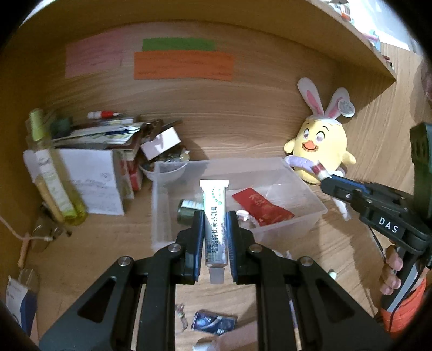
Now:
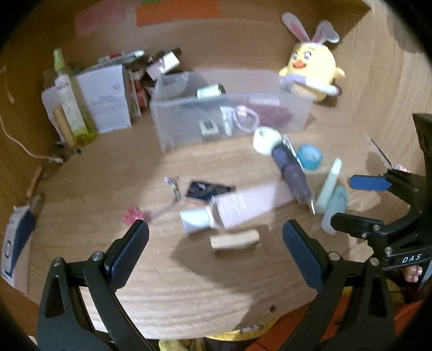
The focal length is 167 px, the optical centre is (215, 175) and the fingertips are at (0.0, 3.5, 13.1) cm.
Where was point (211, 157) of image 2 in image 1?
[215, 282]
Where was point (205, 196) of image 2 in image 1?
[211, 328]
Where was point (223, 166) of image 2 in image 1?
[226, 294]
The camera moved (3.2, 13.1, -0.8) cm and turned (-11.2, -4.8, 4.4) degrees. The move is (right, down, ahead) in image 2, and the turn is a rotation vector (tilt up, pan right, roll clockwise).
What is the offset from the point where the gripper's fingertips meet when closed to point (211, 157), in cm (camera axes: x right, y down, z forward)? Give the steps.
Same point in image 1: (215, 282)
Lens distortion: too large to triangulate
Depth by eye ≈ 22.7 cm
Right of the camera = (x - centre x) * depth / focal length = (211 - 215) * 22.7 / 167 = -0.5 cm
Down from the camera = (y - centre y) * depth / focal length = (157 - 175) * 22.7 / 167 = -2.4 cm
From the fingertips = (right, down, depth) - fingertips = (-0.5, -2.4, 22.7) - (0.0, 3.5, 13.1) = (-0.5, -5.9, 9.6) cm
Between the fingers? no
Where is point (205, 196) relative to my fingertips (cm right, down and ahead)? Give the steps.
Same point in image 1: (211, 328)
Lens distortion: too large to triangulate
Depth by eye ≈ 17.5 cm
Right of the camera = (x - centre x) * depth / focal length = (205 - 215) * 17.5 / 167 = -1.0 cm
Down from the camera = (y - centre y) * depth / focal length = (196 - 175) * 17.5 / 167 = 2.2 cm
From the fingertips = (right, down, depth) - fingertips = (-1.0, 2.2, 17.5) - (0.0, 3.5, 13.1) = (-1.0, -1.3, 4.4) cm
Between the fingers? no
